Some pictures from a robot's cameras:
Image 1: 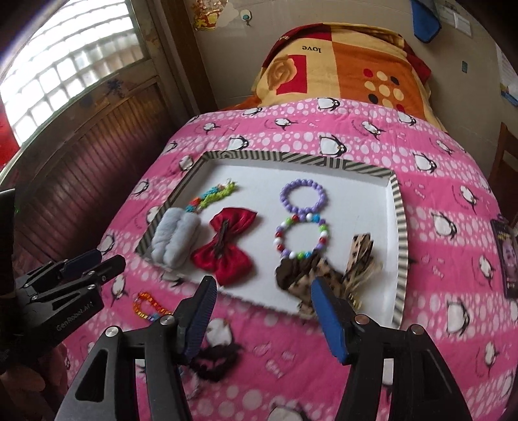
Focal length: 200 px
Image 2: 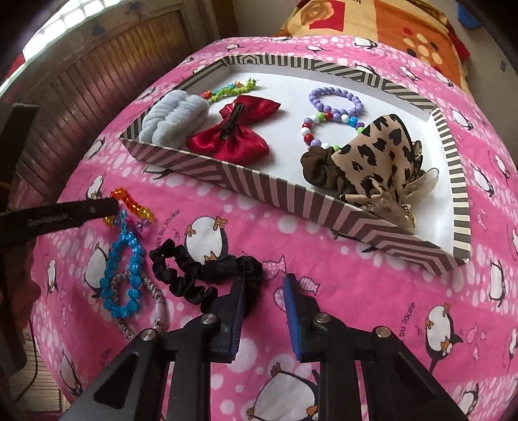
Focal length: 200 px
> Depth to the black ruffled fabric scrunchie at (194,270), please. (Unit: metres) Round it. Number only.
0.13
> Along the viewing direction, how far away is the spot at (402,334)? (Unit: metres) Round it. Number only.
0.10
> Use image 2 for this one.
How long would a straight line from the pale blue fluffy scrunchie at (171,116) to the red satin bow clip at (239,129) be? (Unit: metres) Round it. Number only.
0.07
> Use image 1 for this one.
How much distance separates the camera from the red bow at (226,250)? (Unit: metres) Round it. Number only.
0.24
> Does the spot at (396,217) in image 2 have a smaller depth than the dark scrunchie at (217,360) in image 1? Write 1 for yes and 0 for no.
1
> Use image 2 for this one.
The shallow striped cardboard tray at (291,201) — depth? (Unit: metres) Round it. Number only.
0.12
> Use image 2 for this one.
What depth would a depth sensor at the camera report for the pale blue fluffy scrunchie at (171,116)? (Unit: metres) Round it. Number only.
0.16
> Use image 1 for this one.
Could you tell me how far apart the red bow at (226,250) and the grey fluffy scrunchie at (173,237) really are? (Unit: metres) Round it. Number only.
0.07
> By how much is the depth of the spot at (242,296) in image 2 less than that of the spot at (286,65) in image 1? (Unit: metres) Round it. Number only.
0.32
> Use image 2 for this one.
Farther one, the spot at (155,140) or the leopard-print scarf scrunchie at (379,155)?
spot at (155,140)
